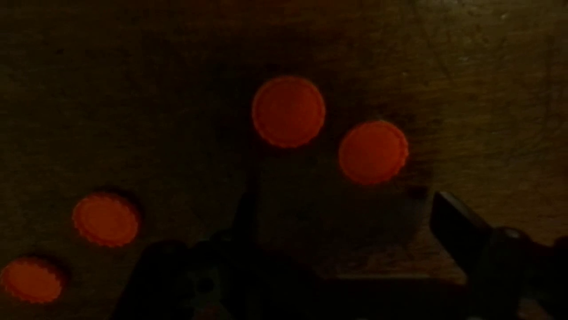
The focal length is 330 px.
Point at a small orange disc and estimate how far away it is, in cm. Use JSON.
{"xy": [105, 214], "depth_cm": 16.4}
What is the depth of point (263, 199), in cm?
16.6
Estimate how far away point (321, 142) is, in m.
0.150
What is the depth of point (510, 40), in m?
0.130
